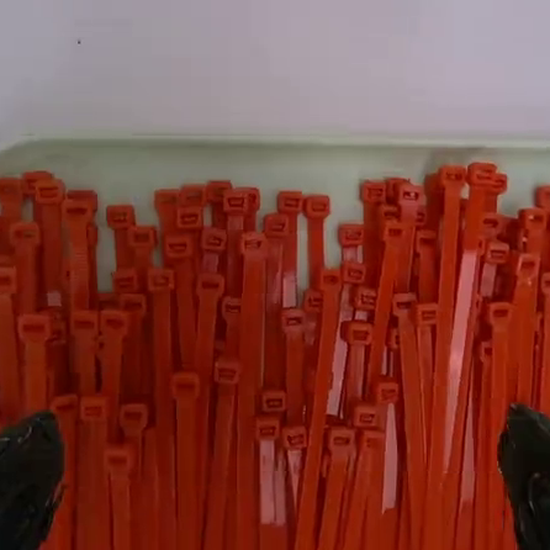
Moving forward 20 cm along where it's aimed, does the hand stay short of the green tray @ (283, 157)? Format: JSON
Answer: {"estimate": false}
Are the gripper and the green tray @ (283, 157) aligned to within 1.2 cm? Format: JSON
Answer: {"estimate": false}
